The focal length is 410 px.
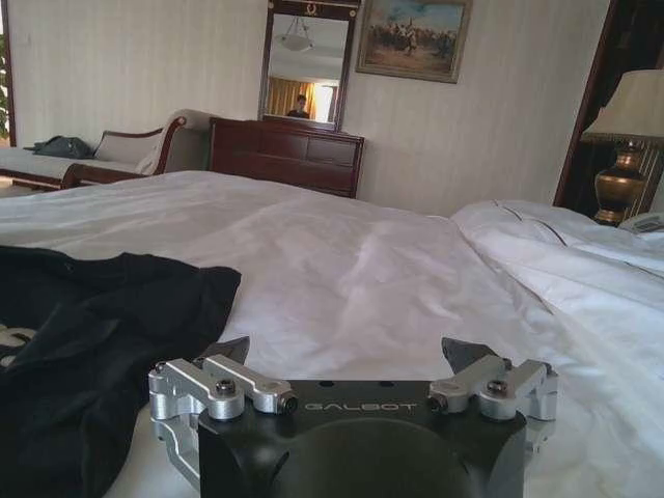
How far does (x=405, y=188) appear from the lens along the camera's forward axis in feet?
11.14

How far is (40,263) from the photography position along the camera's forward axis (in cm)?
44.3

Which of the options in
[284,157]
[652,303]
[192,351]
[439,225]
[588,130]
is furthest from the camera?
[284,157]

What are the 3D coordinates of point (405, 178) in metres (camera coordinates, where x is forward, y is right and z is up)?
(3.376, 0.649, 0.611)

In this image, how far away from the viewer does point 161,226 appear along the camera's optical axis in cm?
71.3

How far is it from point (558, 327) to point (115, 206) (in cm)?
82.2

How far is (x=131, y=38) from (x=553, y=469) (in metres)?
4.15

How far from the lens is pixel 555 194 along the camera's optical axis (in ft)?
10.50

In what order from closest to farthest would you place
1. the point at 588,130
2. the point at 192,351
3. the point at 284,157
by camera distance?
the point at 192,351
the point at 588,130
the point at 284,157

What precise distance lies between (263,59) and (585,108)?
98.80 inches

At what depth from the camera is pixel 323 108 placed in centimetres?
331.3

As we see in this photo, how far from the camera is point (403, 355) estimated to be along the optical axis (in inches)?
16.15

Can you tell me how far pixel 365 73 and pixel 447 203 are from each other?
1.25m

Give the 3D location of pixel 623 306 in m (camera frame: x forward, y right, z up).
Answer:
(0.456, 0.335, -0.061)

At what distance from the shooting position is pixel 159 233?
675 mm

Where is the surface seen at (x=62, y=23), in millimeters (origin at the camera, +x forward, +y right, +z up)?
(3501, -2300, 1997)

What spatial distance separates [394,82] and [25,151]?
120.60 inches

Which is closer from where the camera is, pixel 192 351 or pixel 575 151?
pixel 192 351

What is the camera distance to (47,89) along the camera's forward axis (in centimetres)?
366.1

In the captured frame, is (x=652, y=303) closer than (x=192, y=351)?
No

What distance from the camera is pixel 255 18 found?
3252mm

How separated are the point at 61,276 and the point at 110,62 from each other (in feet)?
12.68
